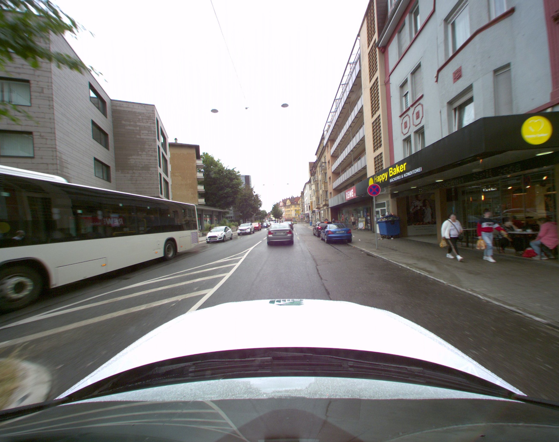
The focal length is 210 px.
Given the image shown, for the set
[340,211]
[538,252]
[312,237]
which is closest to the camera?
[538,252]

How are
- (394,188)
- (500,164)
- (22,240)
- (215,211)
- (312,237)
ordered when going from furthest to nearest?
(215,211) > (312,237) > (394,188) > (500,164) > (22,240)

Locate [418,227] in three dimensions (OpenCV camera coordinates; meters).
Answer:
(8.90, 0.48, 13.81)

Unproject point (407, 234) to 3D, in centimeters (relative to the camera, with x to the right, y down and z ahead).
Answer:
(814, 97, 1369)

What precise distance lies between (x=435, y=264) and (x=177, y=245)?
11.1 m

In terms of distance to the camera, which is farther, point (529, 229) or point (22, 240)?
point (529, 229)

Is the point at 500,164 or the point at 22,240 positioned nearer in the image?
the point at 22,240

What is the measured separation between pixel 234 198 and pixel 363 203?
3921 cm

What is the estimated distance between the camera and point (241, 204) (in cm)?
5776

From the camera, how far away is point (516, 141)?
16.1 feet

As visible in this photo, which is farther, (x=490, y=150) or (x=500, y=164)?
(x=500, y=164)

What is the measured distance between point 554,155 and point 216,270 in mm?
9934

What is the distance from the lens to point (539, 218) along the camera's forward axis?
20.2 ft

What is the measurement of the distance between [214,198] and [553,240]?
53.8 meters

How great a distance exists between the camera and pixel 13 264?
4.38 meters

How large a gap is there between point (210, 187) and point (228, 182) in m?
5.58

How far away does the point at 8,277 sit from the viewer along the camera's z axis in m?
4.32

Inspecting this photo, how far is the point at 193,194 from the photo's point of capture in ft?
143

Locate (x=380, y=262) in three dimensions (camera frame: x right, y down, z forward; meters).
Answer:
(3.46, 1.50, 7.44)

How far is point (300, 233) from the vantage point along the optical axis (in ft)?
80.4

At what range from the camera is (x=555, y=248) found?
555cm

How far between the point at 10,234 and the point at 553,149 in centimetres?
1313

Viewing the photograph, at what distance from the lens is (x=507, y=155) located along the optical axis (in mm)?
5643
